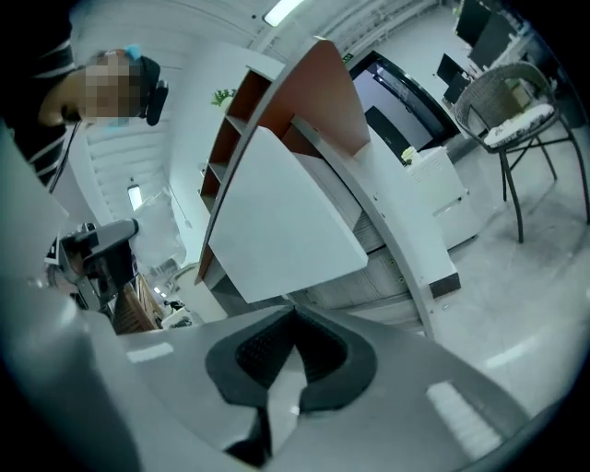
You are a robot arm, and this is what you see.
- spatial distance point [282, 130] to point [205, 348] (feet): 0.7
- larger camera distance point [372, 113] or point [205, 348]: point [372, 113]
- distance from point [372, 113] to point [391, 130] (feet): 2.9
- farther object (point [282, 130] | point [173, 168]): point [173, 168]
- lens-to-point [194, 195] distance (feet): 4.2
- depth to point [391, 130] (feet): 11.9
